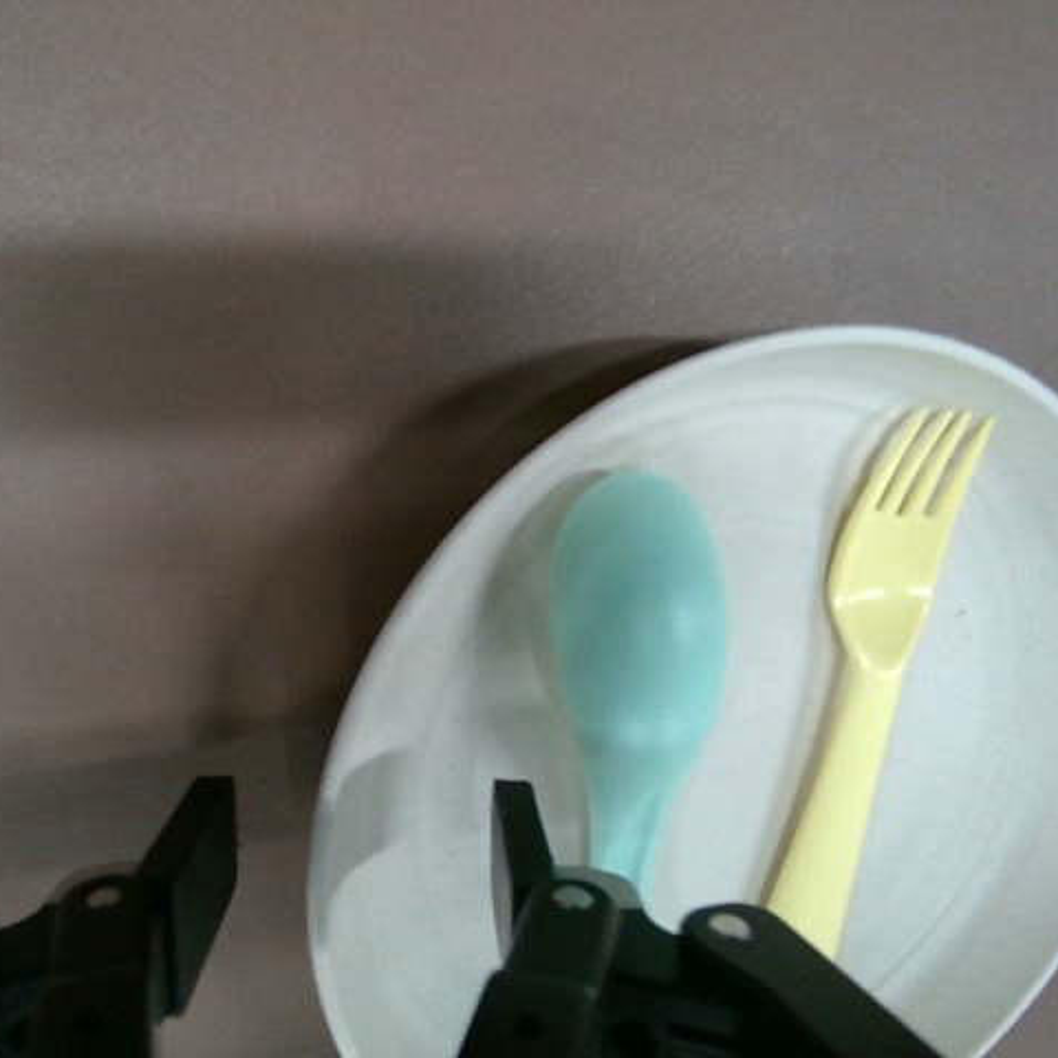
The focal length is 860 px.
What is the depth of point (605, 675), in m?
0.161
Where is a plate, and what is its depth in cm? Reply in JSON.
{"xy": [988, 854], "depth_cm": 21.1}
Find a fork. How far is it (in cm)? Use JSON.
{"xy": [889, 549], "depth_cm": 18.7}
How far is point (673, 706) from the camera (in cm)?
16.3
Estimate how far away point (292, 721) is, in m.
0.170
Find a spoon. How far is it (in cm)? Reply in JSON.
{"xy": [635, 574], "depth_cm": 15.6}
